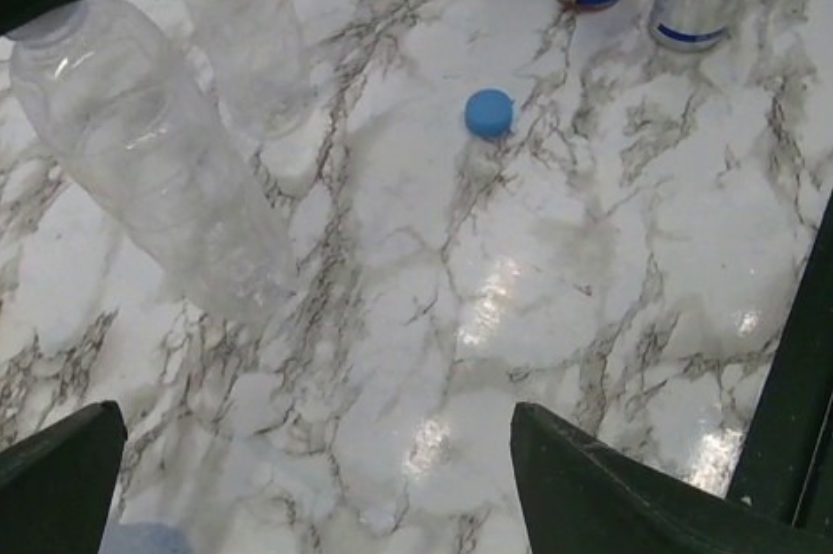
[request] Would a finger opening of 5 cm be wide enough for the blue cap at 490,107?
[reply] Yes.
[request] To bring the slim bottle at 103,85 to the blue cap at 490,107, should the robot move it toward the left or the right side of the image?
[reply] Right.
[request] For the blue cap at 490,107 to reach the slim bottle at 103,85, which depth direction relative to the camera is needed: farther or closer?
[reply] Closer.
